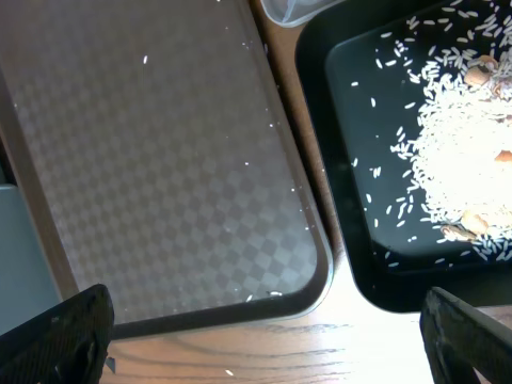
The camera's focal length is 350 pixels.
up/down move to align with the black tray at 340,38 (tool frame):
Up 7 centimeters.
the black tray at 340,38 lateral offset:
Right 5 centimeters.
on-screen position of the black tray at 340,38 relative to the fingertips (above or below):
Above.
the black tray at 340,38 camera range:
23 centimeters.
